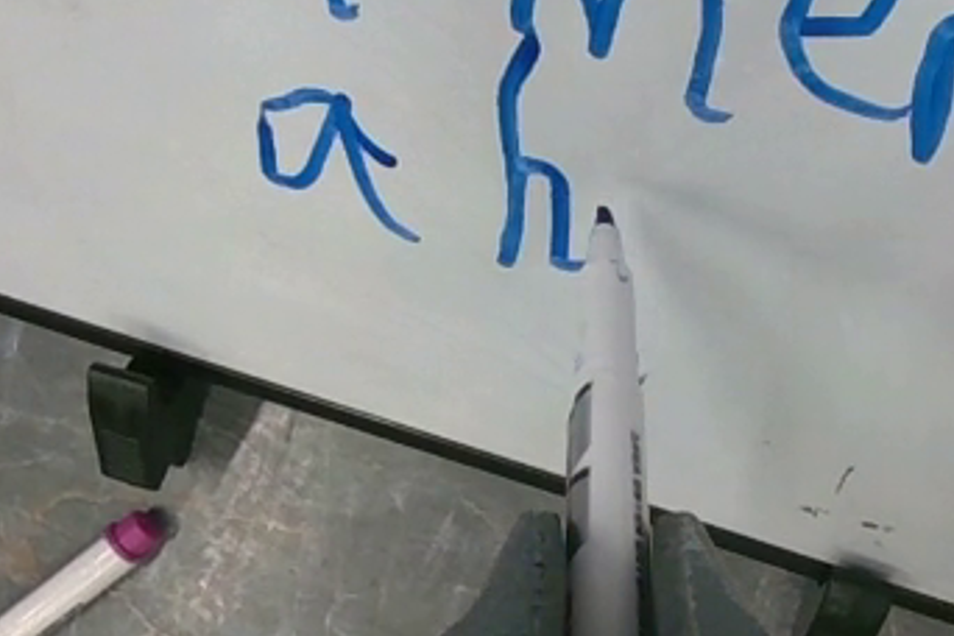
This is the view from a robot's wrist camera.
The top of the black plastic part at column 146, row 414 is 1.4 inches above the work surface.
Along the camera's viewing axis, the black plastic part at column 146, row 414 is 9.5 inches out.
